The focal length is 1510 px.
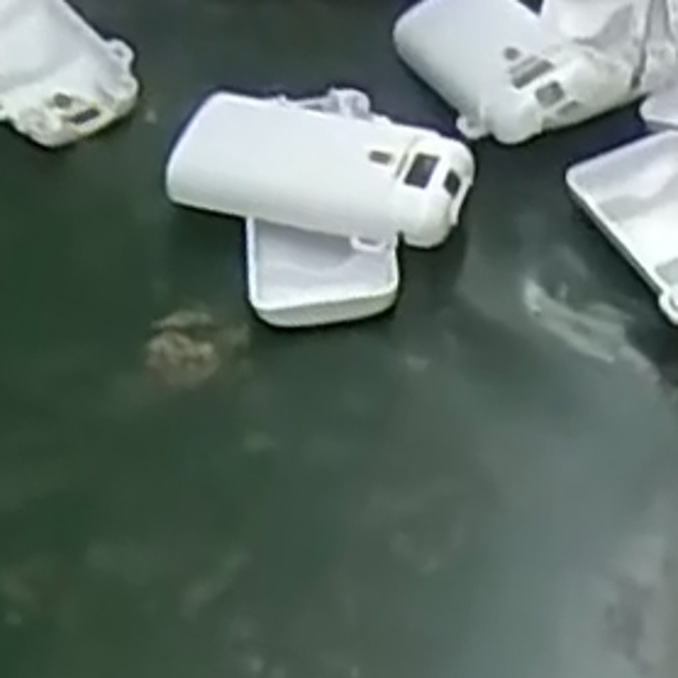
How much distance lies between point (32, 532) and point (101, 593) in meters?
0.031

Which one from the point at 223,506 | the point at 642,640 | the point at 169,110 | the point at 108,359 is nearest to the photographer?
the point at 642,640

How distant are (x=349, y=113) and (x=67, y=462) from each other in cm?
15.2

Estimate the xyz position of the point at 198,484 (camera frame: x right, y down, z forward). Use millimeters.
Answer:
(-39, 41, 440)

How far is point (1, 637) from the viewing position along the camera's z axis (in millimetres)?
415

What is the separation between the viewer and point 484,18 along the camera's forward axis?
0.517 m

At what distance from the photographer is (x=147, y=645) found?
1.337ft

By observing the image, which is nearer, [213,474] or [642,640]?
[642,640]

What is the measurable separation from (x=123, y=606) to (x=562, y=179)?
186mm

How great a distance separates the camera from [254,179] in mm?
483

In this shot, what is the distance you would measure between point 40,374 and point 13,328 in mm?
22

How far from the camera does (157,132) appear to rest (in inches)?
21.06

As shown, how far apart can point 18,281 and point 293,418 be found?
113 millimetres

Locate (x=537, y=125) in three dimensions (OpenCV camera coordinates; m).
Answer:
(0.063, -0.068, 0.475)

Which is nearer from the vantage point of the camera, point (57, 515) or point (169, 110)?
point (57, 515)

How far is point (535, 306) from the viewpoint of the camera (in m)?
0.456

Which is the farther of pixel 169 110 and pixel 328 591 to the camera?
pixel 169 110

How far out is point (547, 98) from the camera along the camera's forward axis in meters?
0.476

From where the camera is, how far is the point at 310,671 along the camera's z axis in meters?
0.395

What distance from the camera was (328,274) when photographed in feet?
1.536

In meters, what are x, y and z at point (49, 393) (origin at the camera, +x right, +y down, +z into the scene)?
(-0.087, 0.016, 0.471)

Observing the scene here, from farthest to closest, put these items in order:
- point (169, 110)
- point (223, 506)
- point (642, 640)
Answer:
point (169, 110)
point (223, 506)
point (642, 640)
